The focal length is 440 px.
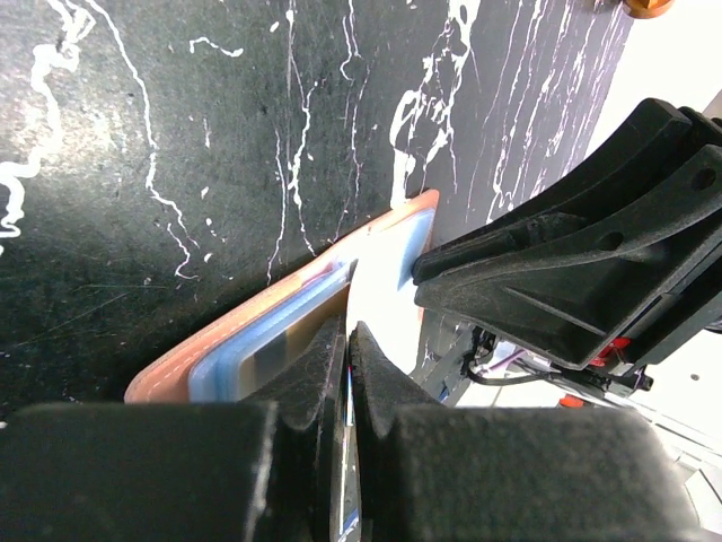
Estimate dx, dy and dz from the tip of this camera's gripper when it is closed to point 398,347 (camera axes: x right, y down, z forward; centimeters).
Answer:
(2.5, 1.8, 7.4)

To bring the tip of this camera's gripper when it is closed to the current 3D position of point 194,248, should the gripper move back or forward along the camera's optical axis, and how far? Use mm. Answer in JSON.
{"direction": "back", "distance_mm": 45}

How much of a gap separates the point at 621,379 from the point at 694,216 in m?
0.331

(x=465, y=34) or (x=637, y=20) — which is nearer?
(x=465, y=34)

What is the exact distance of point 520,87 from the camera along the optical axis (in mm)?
259

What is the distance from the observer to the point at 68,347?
0.284 ft

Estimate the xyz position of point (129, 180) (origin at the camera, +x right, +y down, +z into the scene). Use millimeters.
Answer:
(-43, -18, 84)

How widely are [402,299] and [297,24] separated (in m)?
0.131

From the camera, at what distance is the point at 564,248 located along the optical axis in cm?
16.9

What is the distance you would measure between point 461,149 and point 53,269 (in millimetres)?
187

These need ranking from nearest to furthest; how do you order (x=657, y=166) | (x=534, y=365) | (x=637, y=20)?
(x=657, y=166), (x=534, y=365), (x=637, y=20)

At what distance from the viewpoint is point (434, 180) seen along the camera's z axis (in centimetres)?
20.6

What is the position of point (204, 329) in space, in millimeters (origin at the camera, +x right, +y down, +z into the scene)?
(-37, 14, 112)

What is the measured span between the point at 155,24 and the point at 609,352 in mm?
203

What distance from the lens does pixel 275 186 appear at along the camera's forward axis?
119 mm

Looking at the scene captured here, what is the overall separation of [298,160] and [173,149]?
40mm

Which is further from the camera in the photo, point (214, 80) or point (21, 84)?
point (214, 80)

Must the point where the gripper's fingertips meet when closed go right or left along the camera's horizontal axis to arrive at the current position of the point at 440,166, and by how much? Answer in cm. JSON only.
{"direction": "right", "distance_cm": 4.2}

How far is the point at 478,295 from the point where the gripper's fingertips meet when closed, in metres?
0.071

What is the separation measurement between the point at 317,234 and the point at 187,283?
0.161ft

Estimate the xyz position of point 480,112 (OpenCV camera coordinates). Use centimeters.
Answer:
(6.4, -8.1, 22.1)

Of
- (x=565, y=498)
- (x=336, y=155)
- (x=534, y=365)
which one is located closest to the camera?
(x=565, y=498)

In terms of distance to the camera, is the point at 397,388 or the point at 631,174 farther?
the point at 631,174

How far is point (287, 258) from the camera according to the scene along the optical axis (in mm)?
134

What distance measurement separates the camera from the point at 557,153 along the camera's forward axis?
1.421 feet

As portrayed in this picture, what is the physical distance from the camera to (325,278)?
0.148 meters

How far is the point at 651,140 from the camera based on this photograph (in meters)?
0.168
